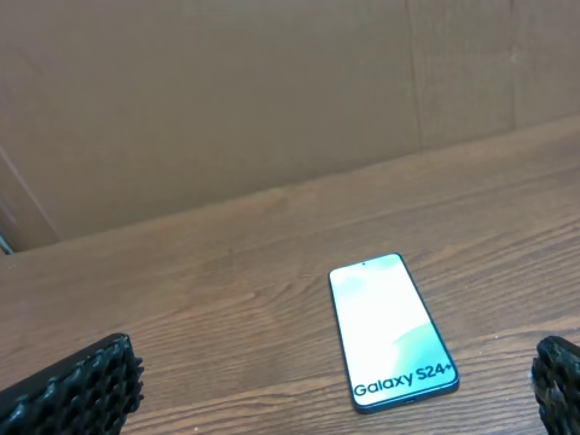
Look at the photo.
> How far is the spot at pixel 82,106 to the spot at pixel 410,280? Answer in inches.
Close to 22 in.
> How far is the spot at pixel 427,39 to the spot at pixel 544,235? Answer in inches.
Close to 13 in.
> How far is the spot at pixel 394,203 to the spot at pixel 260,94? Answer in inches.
Close to 10 in.
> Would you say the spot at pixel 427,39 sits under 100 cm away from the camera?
yes
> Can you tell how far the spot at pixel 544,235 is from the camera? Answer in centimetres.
I'd estimate 36 cm.
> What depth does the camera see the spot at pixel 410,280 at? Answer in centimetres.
35 cm, roughly.
